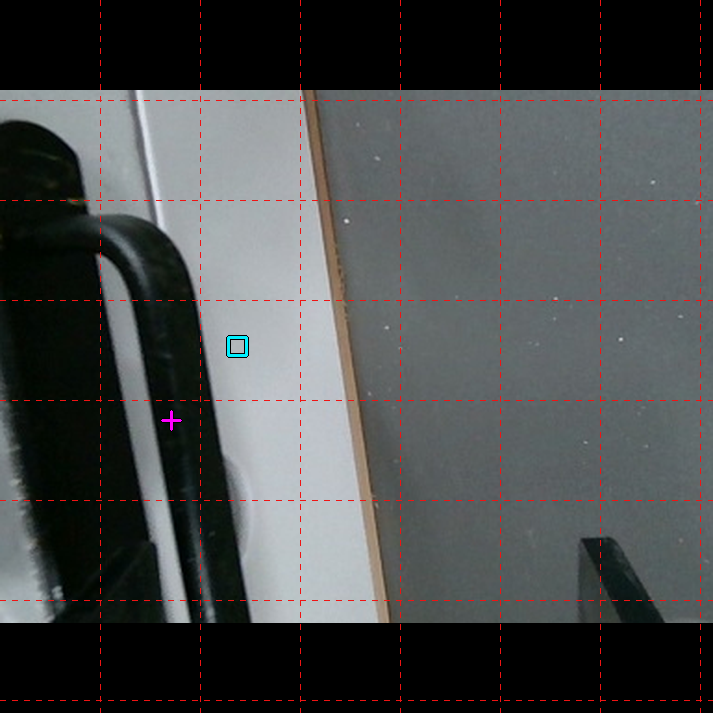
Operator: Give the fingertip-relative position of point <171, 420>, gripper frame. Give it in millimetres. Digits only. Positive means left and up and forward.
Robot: [38, 43, -19]
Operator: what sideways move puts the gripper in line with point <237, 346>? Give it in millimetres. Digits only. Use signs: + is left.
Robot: 44
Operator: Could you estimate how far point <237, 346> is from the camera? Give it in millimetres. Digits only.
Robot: 217
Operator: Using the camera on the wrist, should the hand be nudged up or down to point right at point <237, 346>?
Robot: up
